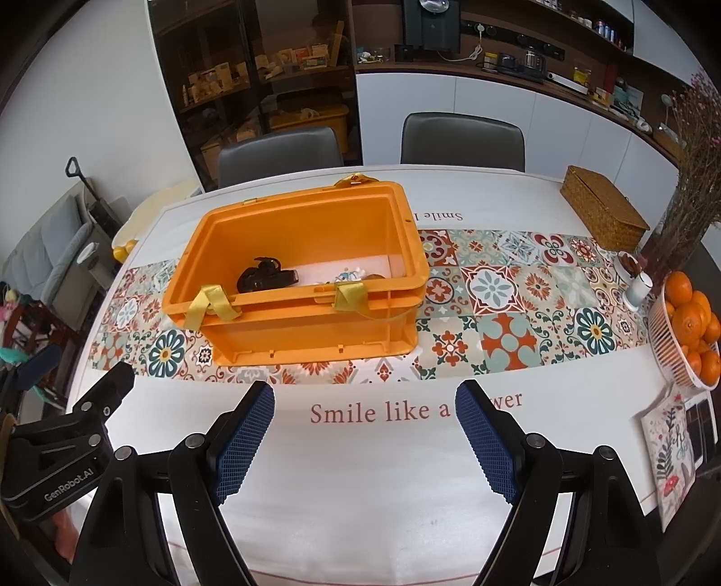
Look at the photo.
Check whether the distance from the camera to the surface at 160,224 is below 30 centimetres. Yes or no?
No

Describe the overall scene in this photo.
An open gripper is held over a dining table with a white covering and a colourful tile-patterned band. On the table are an orange plastic bin with a few items inside, a woven box and a basket of orange fruit. Behind it are two dark chairs, a glass-fronted cabinet and a counter with white cupboards.

depth of the surface at 457,373
In centimetres, please. A rough figure will do.
34 centimetres

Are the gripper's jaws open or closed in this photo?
The gripper is open, with its two jaws spread wide apart.

Say whether the surface at 535,394 is located less than 60 centimetres from the camera that shot this. Yes or no?
Yes

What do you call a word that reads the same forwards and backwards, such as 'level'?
A word that reads the same in both directions is called a palindrome.

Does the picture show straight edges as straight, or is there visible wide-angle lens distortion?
Visible wide-angle distortion

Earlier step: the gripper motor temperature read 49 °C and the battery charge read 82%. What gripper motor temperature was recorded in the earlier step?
49 °C

From the camera, how far is the patterned tile runner near 518,293 in centimetres? A rough figure will do.
41 centimetres

